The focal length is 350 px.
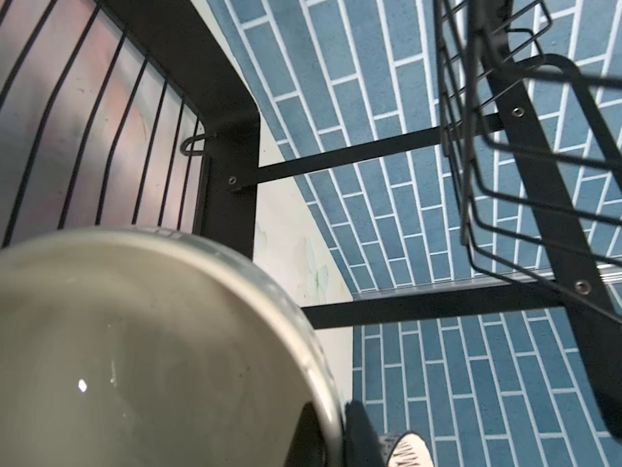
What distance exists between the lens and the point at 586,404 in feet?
1.848

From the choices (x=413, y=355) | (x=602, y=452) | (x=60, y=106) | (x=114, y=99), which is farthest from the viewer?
(x=413, y=355)

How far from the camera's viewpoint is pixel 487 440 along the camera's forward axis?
58.6 centimetres

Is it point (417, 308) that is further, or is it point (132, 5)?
point (132, 5)

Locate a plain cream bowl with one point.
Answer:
(91, 378)

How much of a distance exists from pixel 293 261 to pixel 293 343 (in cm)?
40.1

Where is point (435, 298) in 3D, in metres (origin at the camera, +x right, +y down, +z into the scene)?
(0.062, 0.030, 0.173)

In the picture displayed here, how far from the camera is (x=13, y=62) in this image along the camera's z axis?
16.1 centimetres

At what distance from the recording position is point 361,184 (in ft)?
1.868

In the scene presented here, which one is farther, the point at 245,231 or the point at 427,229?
the point at 427,229

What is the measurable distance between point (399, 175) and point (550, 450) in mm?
468

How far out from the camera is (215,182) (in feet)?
0.868

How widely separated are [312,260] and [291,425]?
455 mm

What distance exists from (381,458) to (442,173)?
1.701ft

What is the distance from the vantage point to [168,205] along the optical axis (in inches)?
9.19

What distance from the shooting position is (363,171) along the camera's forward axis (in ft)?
1.803

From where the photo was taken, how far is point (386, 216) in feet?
2.042

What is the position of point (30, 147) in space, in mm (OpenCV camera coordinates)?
(-124, -36, 162)
